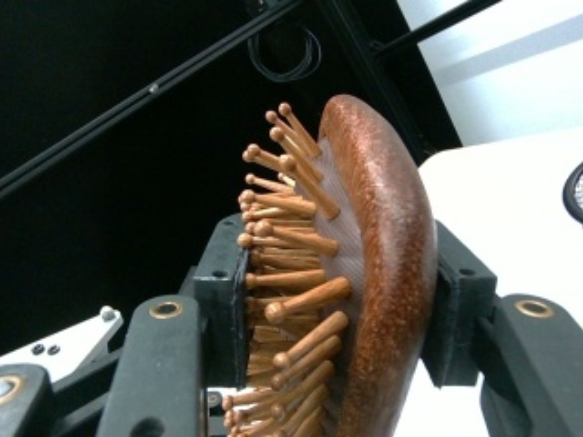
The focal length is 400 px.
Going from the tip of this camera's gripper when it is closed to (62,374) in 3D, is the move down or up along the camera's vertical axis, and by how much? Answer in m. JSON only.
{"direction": "down", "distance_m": 0.055}

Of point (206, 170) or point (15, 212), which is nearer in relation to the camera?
point (15, 212)

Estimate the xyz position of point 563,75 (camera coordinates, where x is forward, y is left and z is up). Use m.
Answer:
(1.276, -0.883, 0.464)

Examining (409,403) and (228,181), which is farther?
(228,181)

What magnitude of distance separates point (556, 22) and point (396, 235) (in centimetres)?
150.0

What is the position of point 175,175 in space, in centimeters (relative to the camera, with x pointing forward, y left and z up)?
(123.0, 36.0, 13.3)

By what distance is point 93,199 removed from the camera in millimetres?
1099

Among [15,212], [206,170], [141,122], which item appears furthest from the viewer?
[206,170]

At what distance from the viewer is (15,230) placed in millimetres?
1005

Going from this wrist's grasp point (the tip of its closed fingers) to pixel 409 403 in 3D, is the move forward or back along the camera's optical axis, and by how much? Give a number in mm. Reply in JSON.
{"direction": "forward", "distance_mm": 159}

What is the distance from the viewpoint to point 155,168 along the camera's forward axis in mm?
1195

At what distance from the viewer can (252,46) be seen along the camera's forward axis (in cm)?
135.7

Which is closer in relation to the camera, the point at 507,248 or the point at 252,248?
the point at 252,248

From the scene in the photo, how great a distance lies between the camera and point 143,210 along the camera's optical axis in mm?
1177

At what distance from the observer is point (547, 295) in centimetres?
27.9

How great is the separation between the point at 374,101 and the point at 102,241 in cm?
105.3

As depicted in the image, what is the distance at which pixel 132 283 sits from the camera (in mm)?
1167

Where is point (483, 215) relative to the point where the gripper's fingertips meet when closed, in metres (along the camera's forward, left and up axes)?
(0.288, -0.186, 0.009)

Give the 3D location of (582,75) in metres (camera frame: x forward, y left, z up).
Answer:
(1.241, -0.916, 0.451)

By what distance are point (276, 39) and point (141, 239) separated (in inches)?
33.09

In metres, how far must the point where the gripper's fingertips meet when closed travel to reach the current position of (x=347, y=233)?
0.028

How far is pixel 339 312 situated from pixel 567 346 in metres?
0.039

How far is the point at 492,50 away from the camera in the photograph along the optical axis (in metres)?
1.382

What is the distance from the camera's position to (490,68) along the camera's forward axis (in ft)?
4.701

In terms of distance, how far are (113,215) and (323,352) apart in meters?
1.173

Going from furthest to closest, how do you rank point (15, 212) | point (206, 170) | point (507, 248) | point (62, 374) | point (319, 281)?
point (206, 170)
point (15, 212)
point (507, 248)
point (62, 374)
point (319, 281)

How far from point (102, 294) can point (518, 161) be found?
1079 millimetres
